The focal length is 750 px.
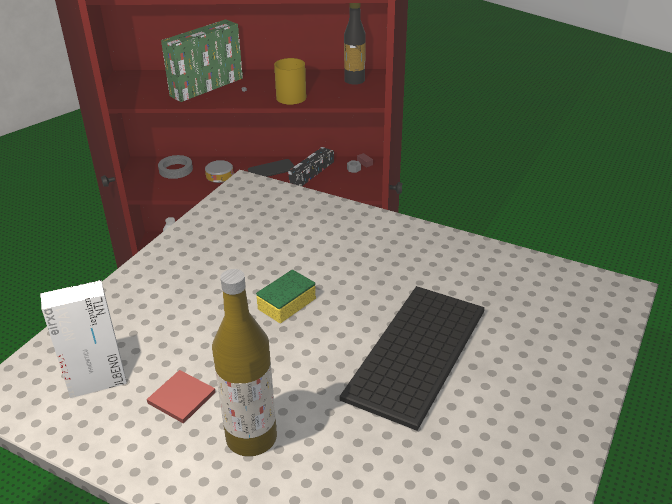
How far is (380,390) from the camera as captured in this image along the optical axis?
45.65 inches

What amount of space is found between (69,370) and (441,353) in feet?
1.92

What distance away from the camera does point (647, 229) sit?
2.62m

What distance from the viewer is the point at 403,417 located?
1.12 metres

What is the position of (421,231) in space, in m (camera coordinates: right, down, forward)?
(0.174, -0.042, 1.530)

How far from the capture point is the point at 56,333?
1.10m

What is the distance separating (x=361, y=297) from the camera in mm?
1365

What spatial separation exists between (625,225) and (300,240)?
5.141ft

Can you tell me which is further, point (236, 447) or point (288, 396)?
point (288, 396)

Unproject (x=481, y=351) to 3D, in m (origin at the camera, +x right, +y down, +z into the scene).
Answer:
(0.241, 0.165, 1.250)

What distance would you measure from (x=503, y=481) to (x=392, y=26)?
0.88 metres

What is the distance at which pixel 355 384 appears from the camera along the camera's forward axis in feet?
3.84

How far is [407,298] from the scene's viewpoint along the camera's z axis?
4.405 ft

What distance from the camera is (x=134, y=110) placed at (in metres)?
2.06

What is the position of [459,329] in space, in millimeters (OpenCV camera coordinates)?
(208, 131, 1269)

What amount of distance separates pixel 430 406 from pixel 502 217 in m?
1.64

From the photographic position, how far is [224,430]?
108.8 cm

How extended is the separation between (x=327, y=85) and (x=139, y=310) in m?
1.06

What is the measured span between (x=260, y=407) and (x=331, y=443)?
13.6 centimetres

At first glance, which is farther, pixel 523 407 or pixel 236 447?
pixel 523 407
